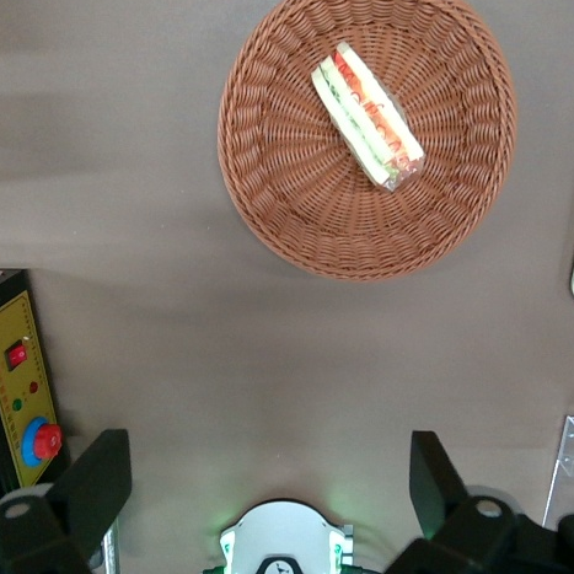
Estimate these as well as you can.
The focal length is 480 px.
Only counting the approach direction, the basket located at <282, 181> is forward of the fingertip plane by 0.386 metres.
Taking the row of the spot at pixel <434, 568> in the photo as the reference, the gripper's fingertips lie above it.
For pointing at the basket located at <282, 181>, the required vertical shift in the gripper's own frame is up.
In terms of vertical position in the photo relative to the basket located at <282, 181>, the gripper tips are further down.
